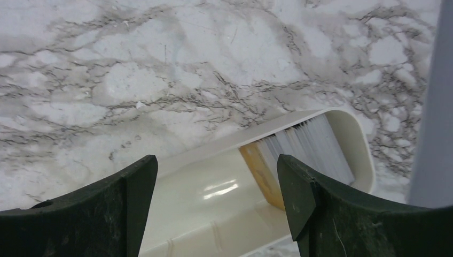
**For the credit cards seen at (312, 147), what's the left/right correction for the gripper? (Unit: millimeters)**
Right: 93 mm.

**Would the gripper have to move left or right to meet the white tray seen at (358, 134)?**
Right.

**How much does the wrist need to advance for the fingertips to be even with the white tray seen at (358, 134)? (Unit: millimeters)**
Around 65 mm.

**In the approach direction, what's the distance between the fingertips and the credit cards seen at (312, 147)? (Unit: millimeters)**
Around 54 mm.

